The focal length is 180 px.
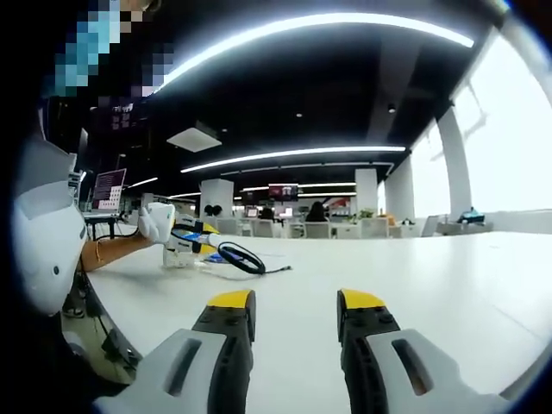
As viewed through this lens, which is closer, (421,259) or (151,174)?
(421,259)

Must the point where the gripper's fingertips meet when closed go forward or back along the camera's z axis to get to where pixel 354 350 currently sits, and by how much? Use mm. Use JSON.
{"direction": "back", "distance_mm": 73}

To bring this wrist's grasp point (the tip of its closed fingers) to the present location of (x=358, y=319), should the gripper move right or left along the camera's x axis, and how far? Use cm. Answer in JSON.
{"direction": "right", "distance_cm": 2.0}

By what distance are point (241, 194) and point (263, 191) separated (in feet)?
2.076

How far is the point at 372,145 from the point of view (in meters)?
3.979

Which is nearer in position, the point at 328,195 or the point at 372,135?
the point at 372,135

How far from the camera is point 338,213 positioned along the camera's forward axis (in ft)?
16.848

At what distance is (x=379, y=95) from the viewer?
2287mm

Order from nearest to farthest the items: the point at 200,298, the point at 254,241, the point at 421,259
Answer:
the point at 200,298 → the point at 421,259 → the point at 254,241

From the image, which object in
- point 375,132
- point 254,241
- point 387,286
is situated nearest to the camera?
point 387,286

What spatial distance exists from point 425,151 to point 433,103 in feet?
3.621

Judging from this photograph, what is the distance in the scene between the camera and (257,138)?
398.2cm

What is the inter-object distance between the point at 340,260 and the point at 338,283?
238 mm

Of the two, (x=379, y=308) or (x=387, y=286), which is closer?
(x=379, y=308)

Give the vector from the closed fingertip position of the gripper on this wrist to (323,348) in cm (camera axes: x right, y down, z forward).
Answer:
(2.2, 9.0, 2.4)

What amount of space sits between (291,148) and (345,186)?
6.399 ft

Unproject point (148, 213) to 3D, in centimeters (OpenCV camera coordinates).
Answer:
(-25.9, 0.4, 25.7)

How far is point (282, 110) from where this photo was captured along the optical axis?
3.062 metres

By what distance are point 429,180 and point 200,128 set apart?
470.5 centimetres

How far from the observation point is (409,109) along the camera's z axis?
102.42 inches

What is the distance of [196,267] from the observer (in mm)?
443

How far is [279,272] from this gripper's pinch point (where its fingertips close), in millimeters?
343

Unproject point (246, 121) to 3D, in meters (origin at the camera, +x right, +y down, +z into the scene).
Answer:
(-0.927, -1.802, 3.295)

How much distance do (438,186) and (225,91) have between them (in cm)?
410.4

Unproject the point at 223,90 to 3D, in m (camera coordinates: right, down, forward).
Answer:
(-1.108, -1.950, 2.344)

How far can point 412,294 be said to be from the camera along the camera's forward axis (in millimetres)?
253

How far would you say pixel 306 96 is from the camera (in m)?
2.678
